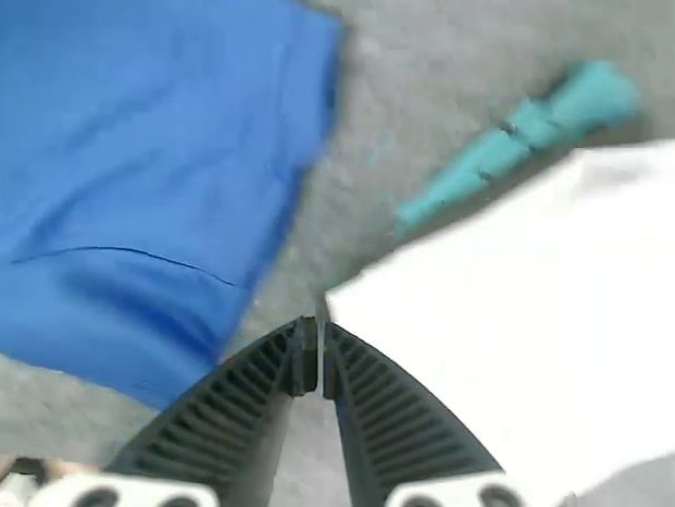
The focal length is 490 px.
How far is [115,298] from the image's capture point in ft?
0.80

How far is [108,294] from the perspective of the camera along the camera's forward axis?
243 millimetres

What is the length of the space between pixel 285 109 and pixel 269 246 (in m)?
0.07

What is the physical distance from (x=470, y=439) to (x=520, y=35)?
19.9 cm

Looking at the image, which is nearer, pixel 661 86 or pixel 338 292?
pixel 338 292

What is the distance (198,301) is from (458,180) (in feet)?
0.46

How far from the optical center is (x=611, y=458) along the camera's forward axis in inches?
8.95

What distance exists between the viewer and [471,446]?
87 millimetres

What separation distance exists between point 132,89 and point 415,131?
128mm

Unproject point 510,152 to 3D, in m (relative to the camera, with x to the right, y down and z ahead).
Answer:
(0.080, -0.047, 0.226)

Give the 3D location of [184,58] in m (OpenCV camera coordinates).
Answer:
(-0.066, -0.085, 0.215)

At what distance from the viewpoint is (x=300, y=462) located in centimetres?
28.3

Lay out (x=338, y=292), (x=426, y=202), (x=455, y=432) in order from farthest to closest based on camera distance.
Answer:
(x=426, y=202), (x=338, y=292), (x=455, y=432)

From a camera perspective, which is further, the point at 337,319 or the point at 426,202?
the point at 426,202

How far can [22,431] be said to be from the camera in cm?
26.1

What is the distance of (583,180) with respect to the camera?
0.21 metres

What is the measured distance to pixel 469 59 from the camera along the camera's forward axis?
22.4 cm

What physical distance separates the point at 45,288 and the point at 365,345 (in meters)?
0.19

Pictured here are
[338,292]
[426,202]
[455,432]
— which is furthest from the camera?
[426,202]

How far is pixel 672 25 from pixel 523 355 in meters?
0.17

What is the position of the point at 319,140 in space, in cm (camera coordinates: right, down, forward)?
(-0.9, -5.3, 23.0)

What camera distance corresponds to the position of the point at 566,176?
21.2 cm

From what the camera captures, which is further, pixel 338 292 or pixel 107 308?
pixel 107 308
